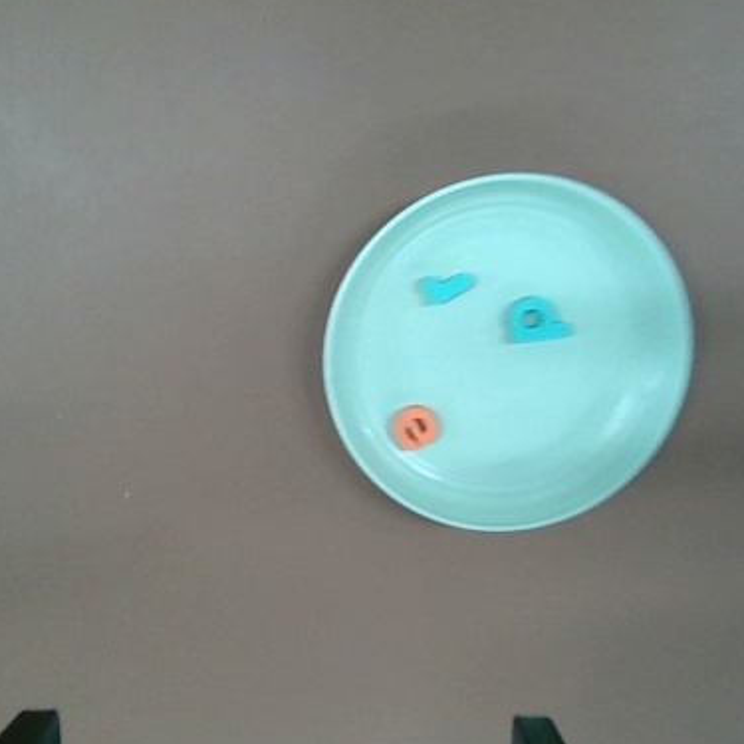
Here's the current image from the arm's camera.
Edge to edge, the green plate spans 20 cm.
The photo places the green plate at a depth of 44 cm.
